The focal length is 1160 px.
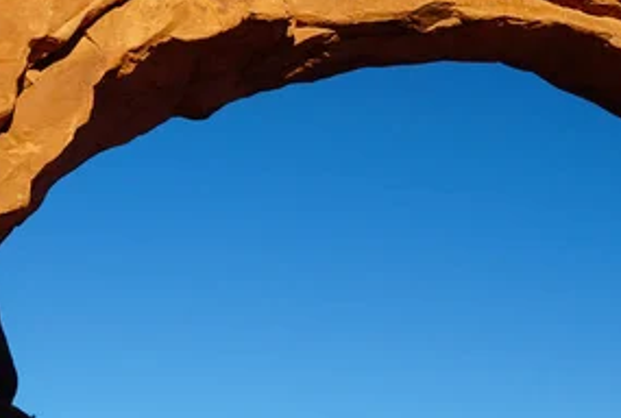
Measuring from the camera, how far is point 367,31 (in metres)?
20.2

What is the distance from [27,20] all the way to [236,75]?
454 cm

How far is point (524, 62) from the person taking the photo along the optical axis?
72.6 feet

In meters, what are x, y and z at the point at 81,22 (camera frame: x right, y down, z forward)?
(-3.22, -2.63, 16.67)

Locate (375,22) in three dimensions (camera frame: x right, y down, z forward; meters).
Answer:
(1.13, -3.20, 19.94)

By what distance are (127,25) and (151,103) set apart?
2.27 metres

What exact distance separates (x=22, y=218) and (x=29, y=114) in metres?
1.63

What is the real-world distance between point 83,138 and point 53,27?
2.74 m

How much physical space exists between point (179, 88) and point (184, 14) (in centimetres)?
198

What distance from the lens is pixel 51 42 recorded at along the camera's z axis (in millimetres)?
16446

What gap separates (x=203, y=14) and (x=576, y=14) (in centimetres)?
720

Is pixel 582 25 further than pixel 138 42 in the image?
Yes

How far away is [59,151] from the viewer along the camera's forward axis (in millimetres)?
16971

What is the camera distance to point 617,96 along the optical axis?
74.1ft

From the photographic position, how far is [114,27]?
673 inches

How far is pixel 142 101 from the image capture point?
62.4 ft

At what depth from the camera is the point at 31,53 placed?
1640cm

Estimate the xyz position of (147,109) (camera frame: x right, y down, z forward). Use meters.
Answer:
(-2.67, -1.63, 19.32)

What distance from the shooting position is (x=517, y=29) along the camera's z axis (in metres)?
20.7
